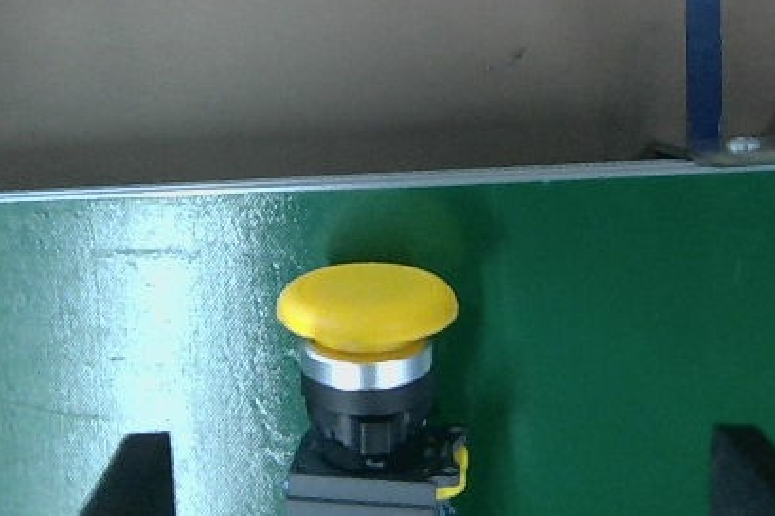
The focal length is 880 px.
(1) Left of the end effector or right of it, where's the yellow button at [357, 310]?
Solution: Left
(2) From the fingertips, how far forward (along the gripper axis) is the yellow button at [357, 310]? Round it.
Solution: About 0.04 metres
